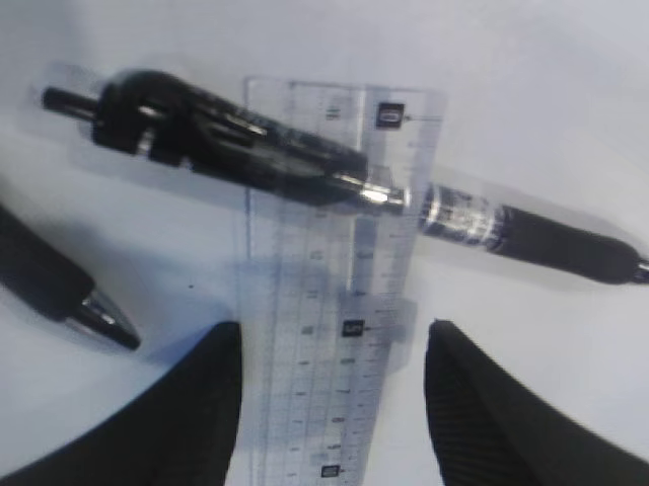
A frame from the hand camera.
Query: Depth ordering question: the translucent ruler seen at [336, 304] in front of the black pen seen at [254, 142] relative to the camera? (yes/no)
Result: no
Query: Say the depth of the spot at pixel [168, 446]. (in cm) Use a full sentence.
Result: The z-distance from the camera to the spot at pixel [168, 446] is 7.0cm.
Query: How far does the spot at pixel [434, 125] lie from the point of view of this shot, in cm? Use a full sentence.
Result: The estimated depth of the spot at pixel [434, 125] from the camera is 10.4cm.
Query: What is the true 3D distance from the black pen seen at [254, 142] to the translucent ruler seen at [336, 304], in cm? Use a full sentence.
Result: The vector from the black pen seen at [254, 142] to the translucent ruler seen at [336, 304] has a length of 4.5cm.
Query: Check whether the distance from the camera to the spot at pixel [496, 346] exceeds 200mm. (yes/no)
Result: no
